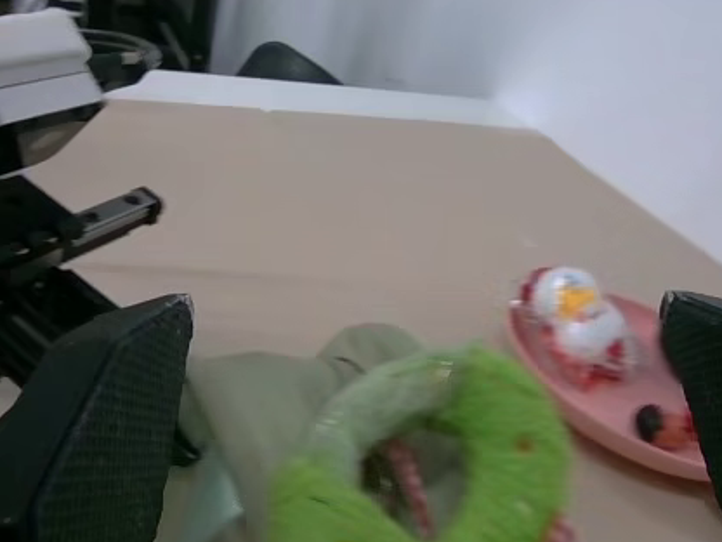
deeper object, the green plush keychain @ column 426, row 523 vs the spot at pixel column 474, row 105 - the spot at pixel column 474, row 105
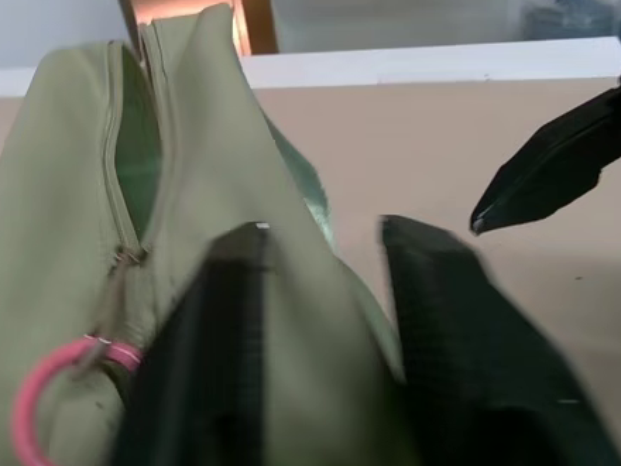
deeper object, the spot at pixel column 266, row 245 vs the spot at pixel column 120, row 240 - the spot at pixel column 120, row 240
